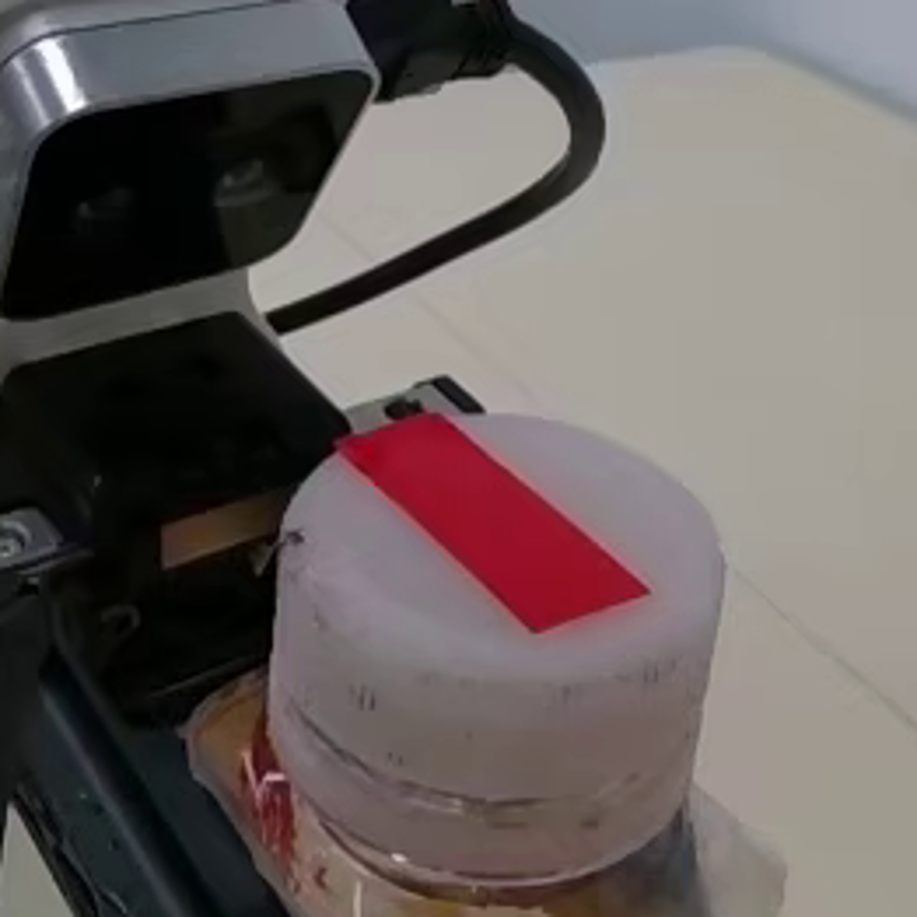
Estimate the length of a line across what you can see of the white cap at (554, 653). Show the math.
Real size ≈ 3.4 cm
Edge pixels: (278, 625), (709, 669)
Apparent size = √((709 − 278)² + (669 − 625)²) = 433 px
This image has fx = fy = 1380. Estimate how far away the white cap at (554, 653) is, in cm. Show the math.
Depth = focal length × real size ÷ apparent size = 1380 × 3.4 ÷ 433 = 10.8 cm
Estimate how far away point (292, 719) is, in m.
0.113
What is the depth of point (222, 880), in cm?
12.6
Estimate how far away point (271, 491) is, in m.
0.158
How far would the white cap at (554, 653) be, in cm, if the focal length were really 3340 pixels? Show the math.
Depth = focal length × real size ÷ apparent size = 3340 × 3.4 ÷ 433 = 26.2 cm
